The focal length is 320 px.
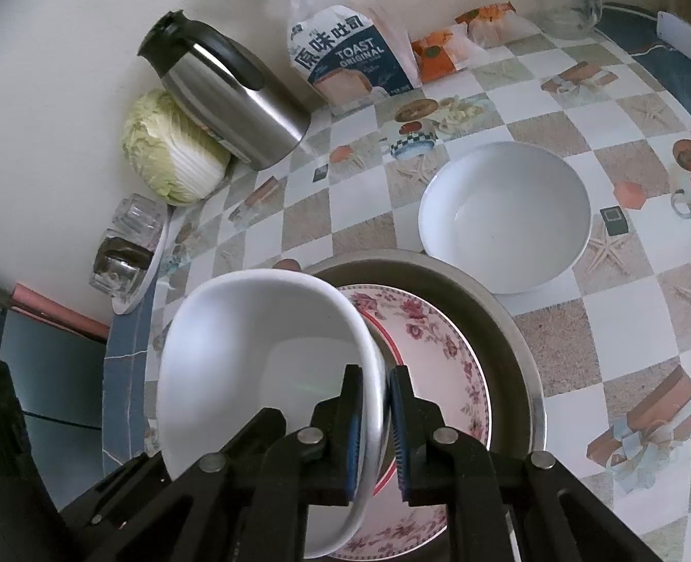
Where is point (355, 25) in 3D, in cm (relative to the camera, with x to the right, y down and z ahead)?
(0.4, -27.9, 26.5)

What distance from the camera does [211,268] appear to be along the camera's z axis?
426mm

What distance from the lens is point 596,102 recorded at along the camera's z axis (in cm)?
21.0

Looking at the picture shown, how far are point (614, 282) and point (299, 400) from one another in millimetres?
225

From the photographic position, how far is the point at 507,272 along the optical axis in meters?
0.19

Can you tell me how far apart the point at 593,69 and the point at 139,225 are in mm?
810

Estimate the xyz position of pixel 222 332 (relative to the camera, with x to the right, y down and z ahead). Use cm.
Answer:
(-6.2, 2.5, 15.1)

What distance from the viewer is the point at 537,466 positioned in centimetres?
5.9

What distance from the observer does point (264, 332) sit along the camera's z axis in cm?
16.1

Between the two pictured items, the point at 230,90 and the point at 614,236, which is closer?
the point at 614,236

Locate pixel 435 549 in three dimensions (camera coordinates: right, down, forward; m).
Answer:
(0.047, 0.148, 0.123)

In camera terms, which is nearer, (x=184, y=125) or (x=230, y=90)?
(x=230, y=90)

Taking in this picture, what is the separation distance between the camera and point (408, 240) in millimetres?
272

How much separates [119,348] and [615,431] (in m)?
0.79

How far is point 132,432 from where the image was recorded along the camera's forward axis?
427 millimetres

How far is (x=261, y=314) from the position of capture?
15.2cm

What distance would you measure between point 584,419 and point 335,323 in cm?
17.5

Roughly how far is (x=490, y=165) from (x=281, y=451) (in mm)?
222

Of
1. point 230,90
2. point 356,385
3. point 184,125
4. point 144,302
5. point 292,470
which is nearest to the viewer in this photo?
point 292,470

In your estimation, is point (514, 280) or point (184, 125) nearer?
point (514, 280)

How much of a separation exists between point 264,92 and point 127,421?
59.5cm

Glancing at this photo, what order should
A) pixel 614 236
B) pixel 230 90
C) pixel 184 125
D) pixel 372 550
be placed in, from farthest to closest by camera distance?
pixel 184 125
pixel 230 90
pixel 614 236
pixel 372 550

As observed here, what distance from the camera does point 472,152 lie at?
205 millimetres
